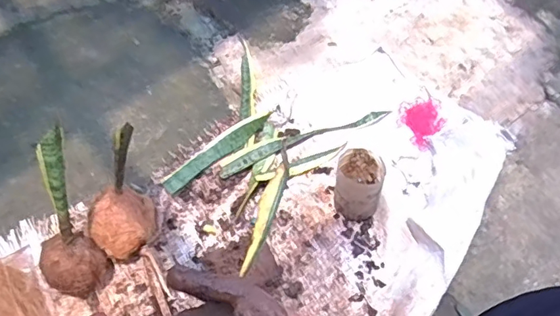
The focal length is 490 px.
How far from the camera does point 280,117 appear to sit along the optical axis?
2.795 feet

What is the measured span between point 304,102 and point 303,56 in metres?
0.114

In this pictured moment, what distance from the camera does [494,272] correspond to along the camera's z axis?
710 millimetres

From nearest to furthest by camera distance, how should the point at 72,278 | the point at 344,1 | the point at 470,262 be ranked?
1. the point at 72,278
2. the point at 470,262
3. the point at 344,1

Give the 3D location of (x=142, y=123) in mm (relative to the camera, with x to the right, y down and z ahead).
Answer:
(-241, -61, 868)

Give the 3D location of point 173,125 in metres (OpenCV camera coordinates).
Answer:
(-0.186, -0.057, 0.865)

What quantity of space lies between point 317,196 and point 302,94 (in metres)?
0.200

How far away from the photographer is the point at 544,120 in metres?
0.829

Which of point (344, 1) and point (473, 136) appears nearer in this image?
point (473, 136)

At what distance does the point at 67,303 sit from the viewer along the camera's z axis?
69.6cm

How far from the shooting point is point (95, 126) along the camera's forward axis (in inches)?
34.17

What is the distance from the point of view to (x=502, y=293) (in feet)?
2.295

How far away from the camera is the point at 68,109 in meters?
0.887

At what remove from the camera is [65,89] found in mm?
912

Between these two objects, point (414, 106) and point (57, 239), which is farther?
point (414, 106)

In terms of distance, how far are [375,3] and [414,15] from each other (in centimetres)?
8.6

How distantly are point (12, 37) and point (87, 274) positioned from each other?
601 millimetres

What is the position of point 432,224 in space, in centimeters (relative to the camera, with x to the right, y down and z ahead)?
(21.8, 9.6, 70.8)

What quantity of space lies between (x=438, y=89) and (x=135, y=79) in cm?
55.2

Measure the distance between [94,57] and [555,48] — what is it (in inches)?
33.87

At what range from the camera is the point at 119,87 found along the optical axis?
91.4 cm

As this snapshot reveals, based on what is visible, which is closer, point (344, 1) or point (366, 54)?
point (366, 54)

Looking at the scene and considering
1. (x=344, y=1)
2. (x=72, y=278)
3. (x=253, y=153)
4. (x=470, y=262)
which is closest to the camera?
(x=72, y=278)
